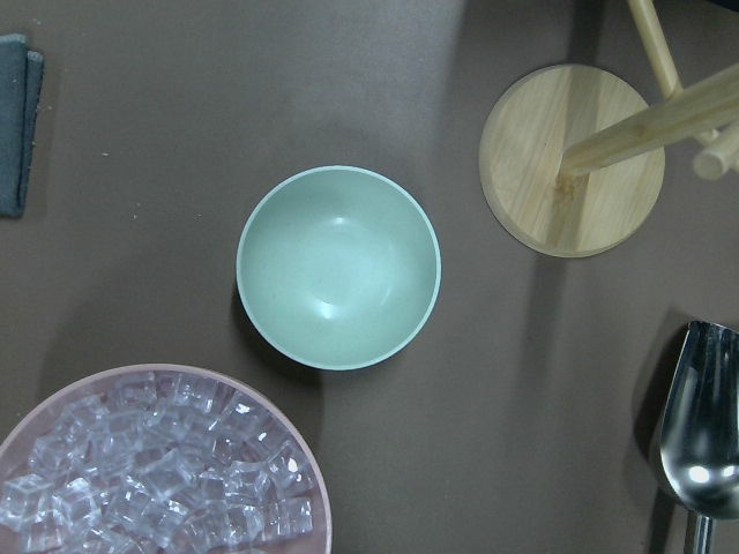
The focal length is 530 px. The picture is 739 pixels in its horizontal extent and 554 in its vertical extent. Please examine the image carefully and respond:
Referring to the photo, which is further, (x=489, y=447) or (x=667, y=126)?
(x=489, y=447)

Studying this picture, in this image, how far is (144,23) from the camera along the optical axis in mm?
392

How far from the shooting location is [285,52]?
0.403 metres

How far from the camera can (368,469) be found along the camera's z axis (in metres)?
0.409

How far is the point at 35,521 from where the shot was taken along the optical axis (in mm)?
318

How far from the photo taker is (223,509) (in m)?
0.346

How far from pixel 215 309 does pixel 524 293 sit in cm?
23.9

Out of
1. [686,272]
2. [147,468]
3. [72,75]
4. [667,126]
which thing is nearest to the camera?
[667,126]

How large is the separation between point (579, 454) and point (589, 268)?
149 millimetres

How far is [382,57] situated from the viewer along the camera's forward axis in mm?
410

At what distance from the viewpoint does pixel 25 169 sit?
1.248 feet

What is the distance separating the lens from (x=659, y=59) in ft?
0.897

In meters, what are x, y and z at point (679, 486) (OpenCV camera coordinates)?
(0.230, 0.158, 0.396)

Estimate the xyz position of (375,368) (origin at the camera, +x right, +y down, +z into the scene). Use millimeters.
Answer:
(4, 72, 410)

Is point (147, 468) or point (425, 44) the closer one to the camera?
point (147, 468)

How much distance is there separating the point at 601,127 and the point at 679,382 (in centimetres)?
20.6

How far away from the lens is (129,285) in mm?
391

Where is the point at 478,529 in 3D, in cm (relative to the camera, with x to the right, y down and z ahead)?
(8.4, 19.9, 41.8)

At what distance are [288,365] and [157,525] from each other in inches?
5.25

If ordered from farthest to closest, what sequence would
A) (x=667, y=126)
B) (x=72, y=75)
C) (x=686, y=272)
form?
(x=686, y=272), (x=72, y=75), (x=667, y=126)

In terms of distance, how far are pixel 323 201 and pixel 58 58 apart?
0.725ft

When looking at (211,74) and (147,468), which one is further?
(211,74)

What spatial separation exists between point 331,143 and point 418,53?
9.7 cm
